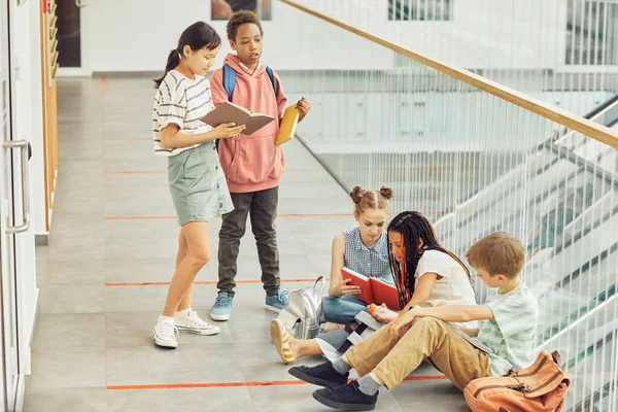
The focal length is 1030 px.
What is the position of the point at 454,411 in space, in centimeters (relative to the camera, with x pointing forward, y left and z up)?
(428, -60, -85)

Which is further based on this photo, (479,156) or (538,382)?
(479,156)

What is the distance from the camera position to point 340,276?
5.05 metres

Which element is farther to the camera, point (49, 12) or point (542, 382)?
point (49, 12)

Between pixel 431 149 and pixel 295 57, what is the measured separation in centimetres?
485

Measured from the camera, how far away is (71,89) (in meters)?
14.4

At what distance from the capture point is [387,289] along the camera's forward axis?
489 centimetres

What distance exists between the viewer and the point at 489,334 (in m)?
4.30

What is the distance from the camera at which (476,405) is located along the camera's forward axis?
12.9 feet

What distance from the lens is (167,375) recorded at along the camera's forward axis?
4613mm

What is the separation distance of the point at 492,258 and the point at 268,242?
1688 mm

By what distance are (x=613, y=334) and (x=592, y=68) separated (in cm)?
533

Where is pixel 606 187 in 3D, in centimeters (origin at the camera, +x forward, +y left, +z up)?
(385, -110, 7)

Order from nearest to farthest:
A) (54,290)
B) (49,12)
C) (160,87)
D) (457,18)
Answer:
(160,87), (54,290), (49,12), (457,18)

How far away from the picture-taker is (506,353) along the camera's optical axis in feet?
13.9

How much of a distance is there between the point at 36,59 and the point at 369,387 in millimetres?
3693

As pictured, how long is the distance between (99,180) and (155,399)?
477 cm

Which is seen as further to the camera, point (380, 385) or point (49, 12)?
point (49, 12)

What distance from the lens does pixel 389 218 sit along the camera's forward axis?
22.7 feet

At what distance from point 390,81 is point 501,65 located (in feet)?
6.00

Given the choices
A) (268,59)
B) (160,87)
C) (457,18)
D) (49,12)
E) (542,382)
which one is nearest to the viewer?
(542,382)

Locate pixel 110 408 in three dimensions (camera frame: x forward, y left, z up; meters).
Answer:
(4.25, 0.81, -0.83)

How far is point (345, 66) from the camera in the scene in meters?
8.66
